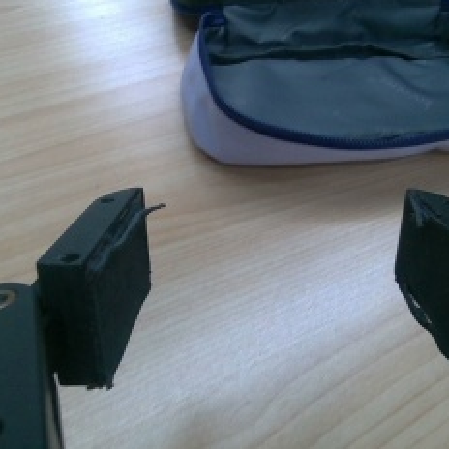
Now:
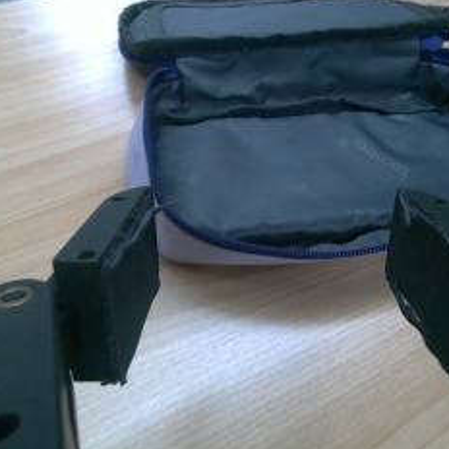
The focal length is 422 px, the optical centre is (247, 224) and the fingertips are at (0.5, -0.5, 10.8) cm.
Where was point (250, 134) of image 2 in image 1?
[288, 72]
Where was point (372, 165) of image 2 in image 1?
[398, 97]
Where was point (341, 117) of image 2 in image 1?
[369, 60]
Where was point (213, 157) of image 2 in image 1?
[257, 89]
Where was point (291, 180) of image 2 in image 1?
[325, 107]
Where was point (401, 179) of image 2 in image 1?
[424, 109]
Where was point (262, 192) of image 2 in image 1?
[300, 114]
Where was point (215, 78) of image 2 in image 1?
[257, 25]
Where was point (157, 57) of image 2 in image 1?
[206, 6]
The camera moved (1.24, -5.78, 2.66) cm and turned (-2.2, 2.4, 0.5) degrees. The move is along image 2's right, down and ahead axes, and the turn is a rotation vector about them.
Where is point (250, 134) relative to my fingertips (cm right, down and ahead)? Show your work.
Match in image 1: (288, 72)
Lens distortion: small
Without the rotation = (288, 72) rotated by (2.2, -2.4, -0.5) degrees = (269, 54)
Parallax in y = 54 - 134 = -80 px
Pixels from centre = 54 - 224 = -170 px
Depth = (focal length · move down - pixels from centre · move ahead) / parallax = (422 · (-5.78) - (-170) · 2.66) / (-80) = (-2439.16 - (-452.2)) / (-80) = -1986.96 / (-80) = 24.8 cm
Right of the camera = (x - centre x) · depth / focal length = (250 - 247) · 24.8 / 422 = 0.2 cm
Down from the camera = (y - centre y) · depth / focal length = (134 - 224) · 24.8 / 422 = -5.3 cm
Offset = (right, down, depth) - fingertips = (0.2, -5.3, 24.8) - (0.5, -0.5, 10.8) = (-0.3, -4.8, 14.0) cm
If I closed now, would that point be between the fingertips? no
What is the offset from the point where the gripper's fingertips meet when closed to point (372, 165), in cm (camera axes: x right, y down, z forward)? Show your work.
Match in image 1: (398, 97)
Lens distortion: small
Without the rotation = (398, 97) rotated by (2.2, -2.4, -0.5) degrees = (379, 80)
Parallax in y = 80 - 165 = -85 px
Pixels from centre = 80 - 224 = -144 px
Depth = (focal length · move down - pixels from centre · move ahead) / parallax = (422 · (-5.78) - (-144) · 2.66) / (-85) = (-2439.16 - (-383.04)) / (-85) = -2056.12 / (-85) = 24.2 cm
Right of the camera = (x - centre x) · depth / focal length = (372 - 247) · 24.2 / 422 = 7.2 cm
Down from the camera = (y - centre y) · depth / focal length = (165 - 224) · 24.2 / 422 = -3.4 cm
Offset = (right, down, depth) - fingertips = (7.2, -3.4, 24.2) - (0.5, -0.5, 10.8) = (6.7, -2.9, 13.4) cm
If I closed now, would that point be between the fingertips? no
